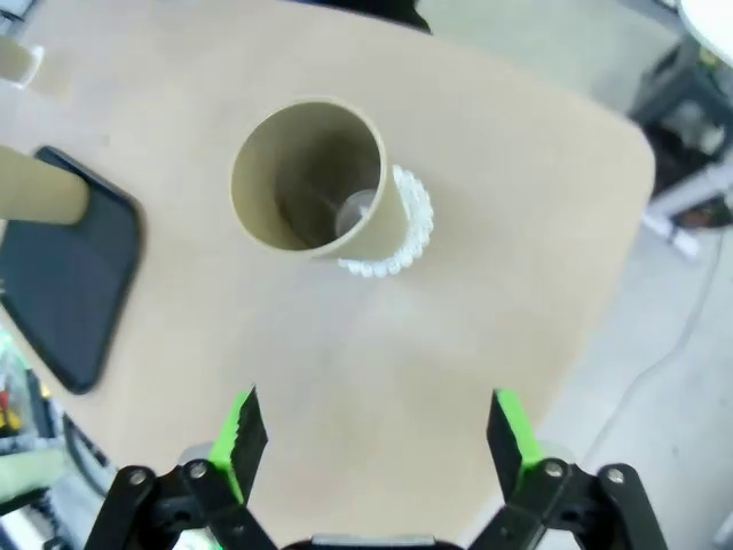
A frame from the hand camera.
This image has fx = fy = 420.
Prompt: how about the spot at 268,269, is it farther than 22 cm from the camera
Return JSON.
Response: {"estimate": true}

Prompt: Estimate, in the real 3D scene, the distance from the spot at 115,430 to the cup at 315,185. Give it in cm. Return JSON.
Response: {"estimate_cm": 38.8}

Prompt: From the camera's point of view, how much farther is the spot at 544,61 than the spot at 215,272? Give it in cm. Return JSON.
Response: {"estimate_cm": 87.1}

Prompt: Which object lies further away from the lens, the spot at 653,395 or the cup at 315,185? Return JSON.
Response: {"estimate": "spot at 653,395"}

Prompt: How much extra depth does the spot at 115,430 have over the spot at 297,226? Give it in cm. Return JSON.
Response: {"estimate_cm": 12.1}

Prompt: What is the distance between the camera and the spot at 434,393? Give it in cm. Return JSON.
Response: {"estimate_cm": 34.3}

